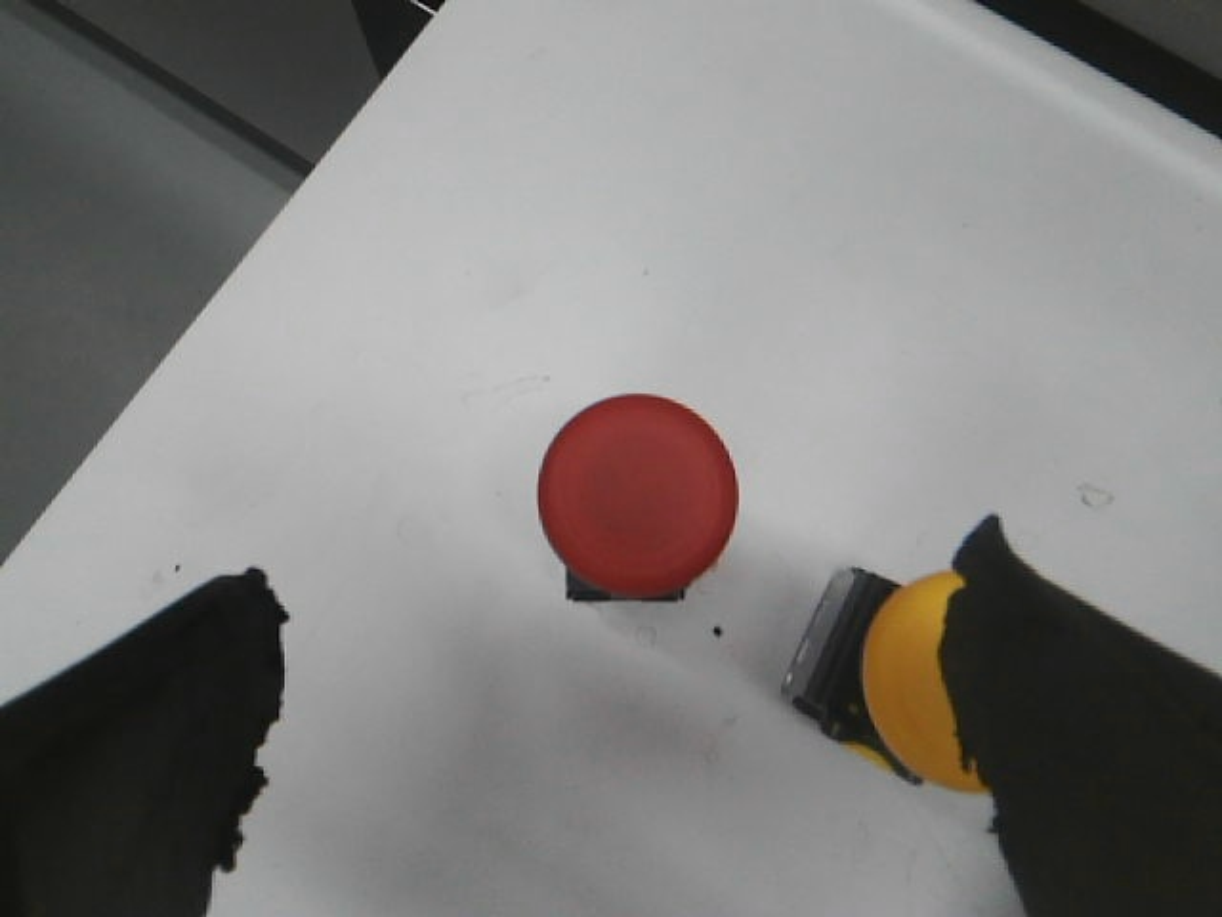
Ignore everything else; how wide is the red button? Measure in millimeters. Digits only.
37
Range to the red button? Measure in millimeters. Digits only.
177
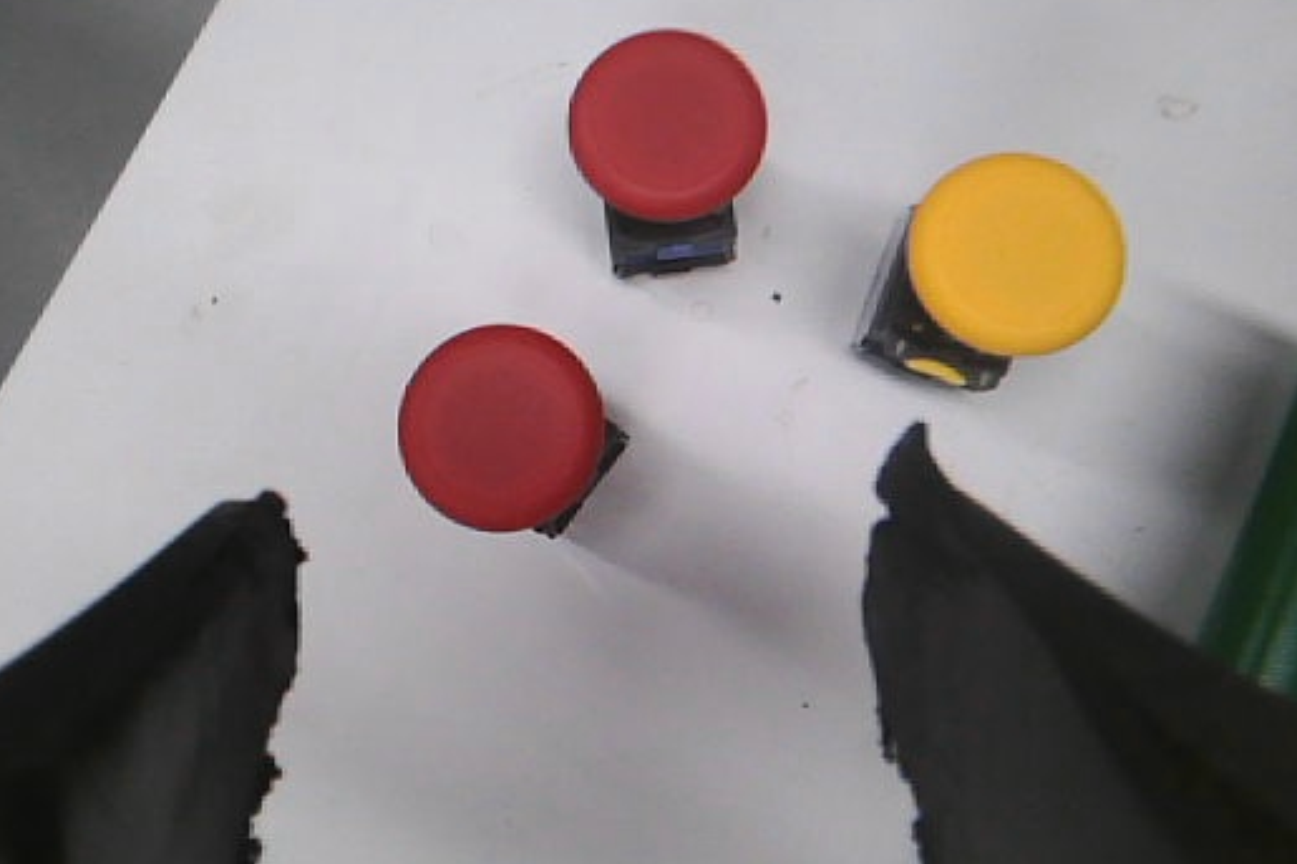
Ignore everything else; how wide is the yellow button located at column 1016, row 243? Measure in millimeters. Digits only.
38
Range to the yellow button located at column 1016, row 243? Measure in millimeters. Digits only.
227
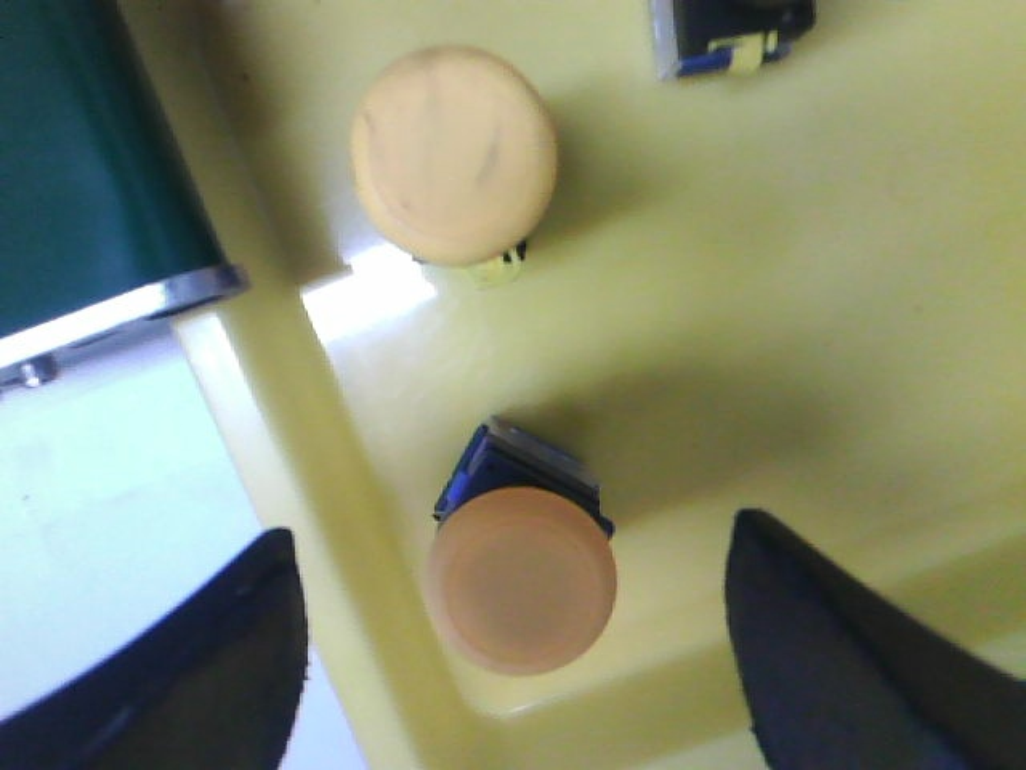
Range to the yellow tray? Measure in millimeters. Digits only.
223
